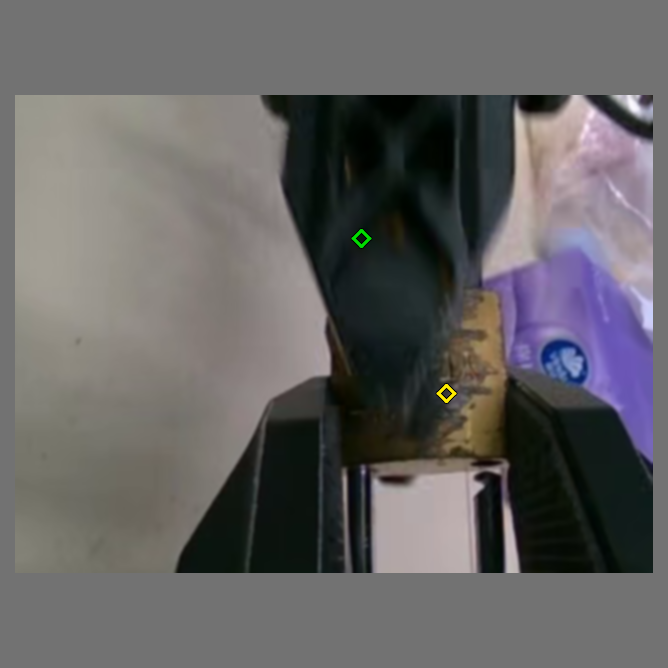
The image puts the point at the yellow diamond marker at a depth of 9 cm.
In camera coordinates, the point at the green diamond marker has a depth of 9 cm.
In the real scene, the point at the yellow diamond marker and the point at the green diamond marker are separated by 2 cm, point to point.
